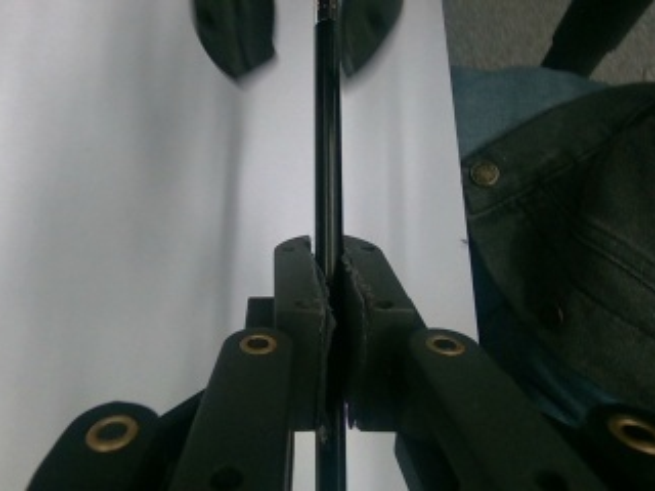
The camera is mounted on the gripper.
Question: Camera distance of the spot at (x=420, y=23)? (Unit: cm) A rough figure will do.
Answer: ~21 cm

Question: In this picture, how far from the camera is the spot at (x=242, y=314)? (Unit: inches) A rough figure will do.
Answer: ~7 in

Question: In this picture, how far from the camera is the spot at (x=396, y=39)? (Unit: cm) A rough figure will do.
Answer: ~21 cm

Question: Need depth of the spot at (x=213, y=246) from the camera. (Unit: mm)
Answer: ~172 mm

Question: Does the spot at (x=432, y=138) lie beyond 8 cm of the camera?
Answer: Yes

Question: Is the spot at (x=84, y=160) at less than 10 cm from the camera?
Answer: No

